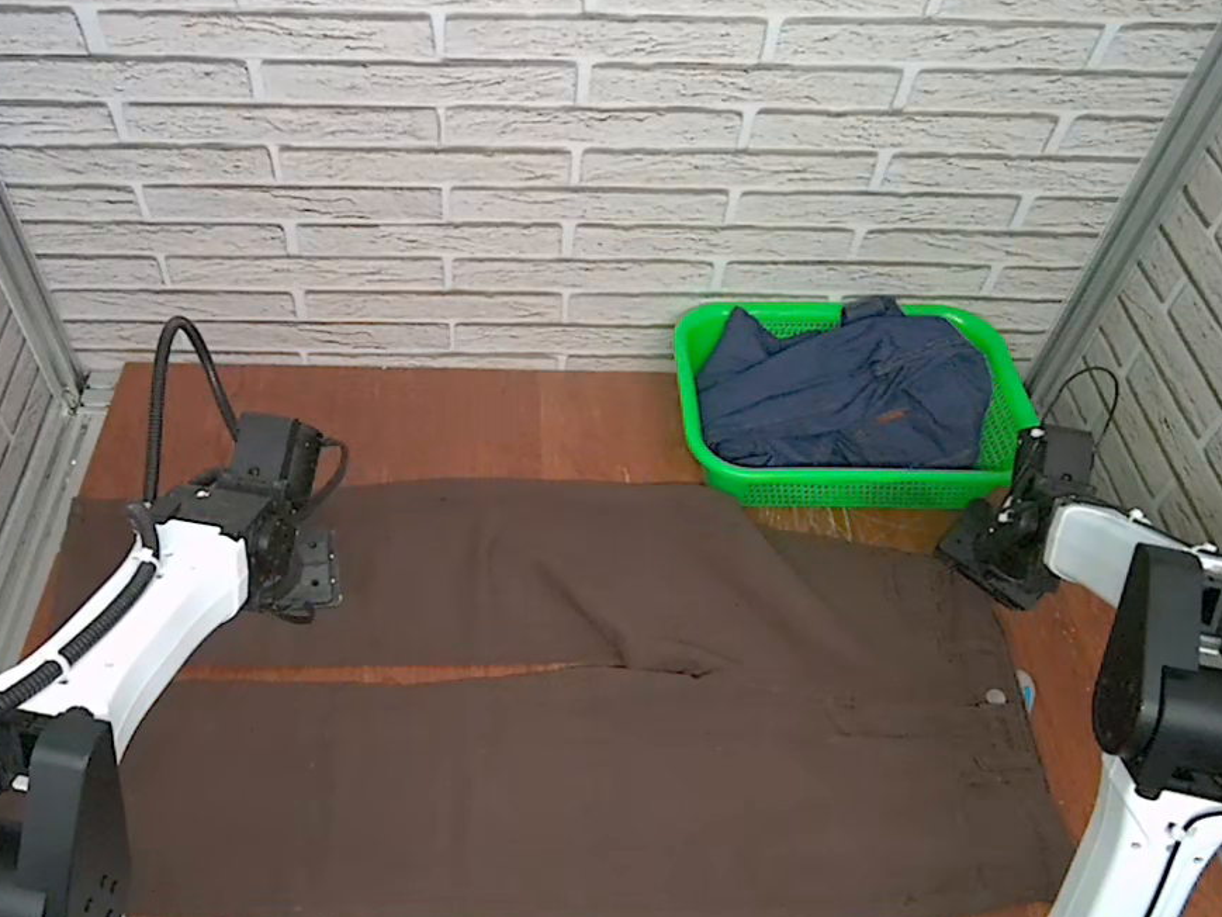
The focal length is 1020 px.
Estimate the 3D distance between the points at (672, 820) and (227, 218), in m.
0.77
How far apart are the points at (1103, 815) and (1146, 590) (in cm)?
14.5
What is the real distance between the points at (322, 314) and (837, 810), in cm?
77.5
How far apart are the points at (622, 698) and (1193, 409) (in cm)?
64.0
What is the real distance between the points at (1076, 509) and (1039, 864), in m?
0.32
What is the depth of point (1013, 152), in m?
1.06
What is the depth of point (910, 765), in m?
0.92
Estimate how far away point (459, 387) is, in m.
1.25
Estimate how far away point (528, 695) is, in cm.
98.8
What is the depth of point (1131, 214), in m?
1.08
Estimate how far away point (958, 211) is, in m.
1.11
